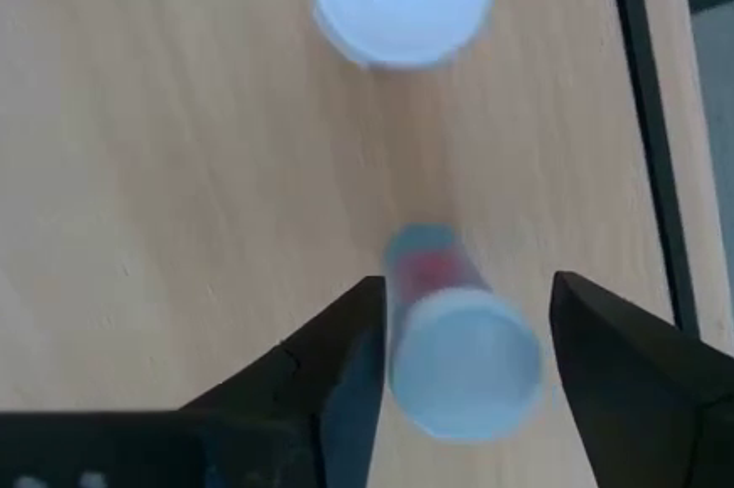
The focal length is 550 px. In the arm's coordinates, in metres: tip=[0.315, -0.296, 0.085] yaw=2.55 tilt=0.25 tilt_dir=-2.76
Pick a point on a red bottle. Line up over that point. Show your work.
Red bottle: pixel (458, 354)
Going straight down, the gripper lands at: (471, 295)
Gap right in the picture: about -0.006 m
Gap up in the picture: about -0.003 m
Picture right, in the arm's axes = (cos(yaw), sin(yaw)) = (cos(2.55), sin(2.55)) = (-0.830, 0.558)
Picture up, in the arm's axes = (-sin(yaw), cos(yaw)) = (-0.558, -0.830)
Move = gap right * picture right + gap up * picture up = -0.006 * (-0.830, 0.558) + (-0.003) * (-0.558, -0.830) = (0.007, -0.001) m
Target = tip + move = (0.315, -0.296) + (0.007, -0.001) = (0.322, -0.297) m
Length of the move = sqrt(0.007^2 + (-0.001)^2) = 0.007 m
Already lined up (within 0.02 m)? 0.007 < 0.02, so yes
